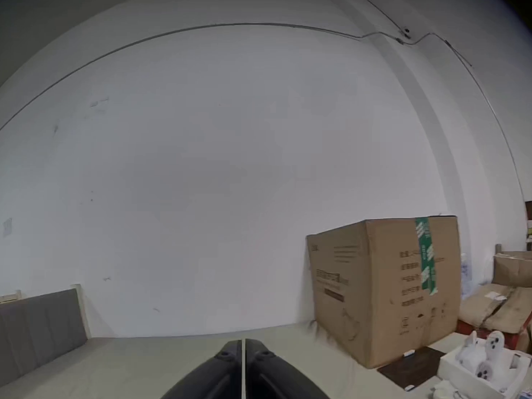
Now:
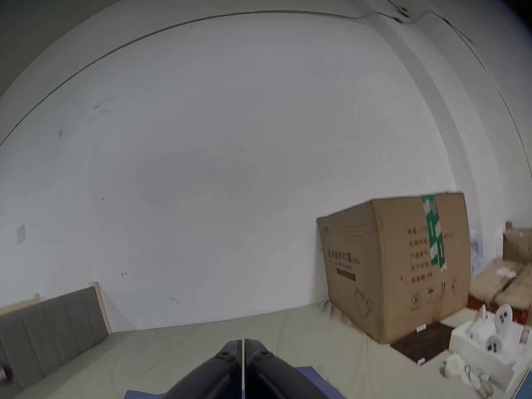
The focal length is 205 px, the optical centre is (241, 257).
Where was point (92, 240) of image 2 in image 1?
[78, 241]
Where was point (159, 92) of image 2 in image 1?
[160, 96]
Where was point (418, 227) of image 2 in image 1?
[411, 250]
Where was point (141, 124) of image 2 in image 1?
[138, 127]
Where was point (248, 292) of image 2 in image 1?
[233, 306]
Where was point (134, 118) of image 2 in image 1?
[132, 120]
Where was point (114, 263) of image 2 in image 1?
[99, 267]
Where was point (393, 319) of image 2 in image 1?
[381, 343]
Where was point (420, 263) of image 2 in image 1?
[410, 287]
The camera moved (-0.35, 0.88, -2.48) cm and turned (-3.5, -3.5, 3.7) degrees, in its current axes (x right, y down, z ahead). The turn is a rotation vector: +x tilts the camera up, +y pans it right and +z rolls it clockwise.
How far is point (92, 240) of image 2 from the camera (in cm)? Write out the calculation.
Same point in image 1: (78, 241)
Lens distortion: too large to triangulate
Estimated depth ~ 122.3 cm
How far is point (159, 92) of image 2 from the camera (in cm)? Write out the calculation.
Same point in image 1: (160, 96)
Lens distortion: too large to triangulate
Estimated depth ~ 112.5 cm
